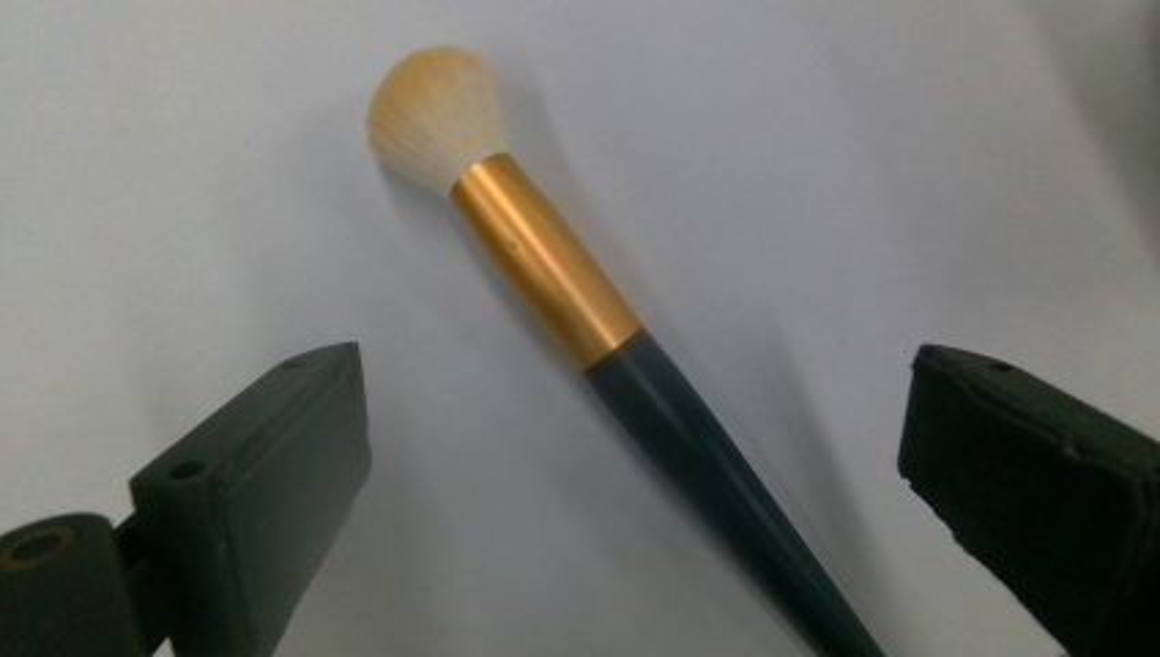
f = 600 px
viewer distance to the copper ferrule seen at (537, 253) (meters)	0.120
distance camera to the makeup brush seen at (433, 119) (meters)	0.118
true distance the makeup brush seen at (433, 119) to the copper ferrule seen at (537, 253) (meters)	0.034
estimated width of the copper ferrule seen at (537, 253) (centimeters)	1.6
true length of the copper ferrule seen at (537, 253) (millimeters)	45
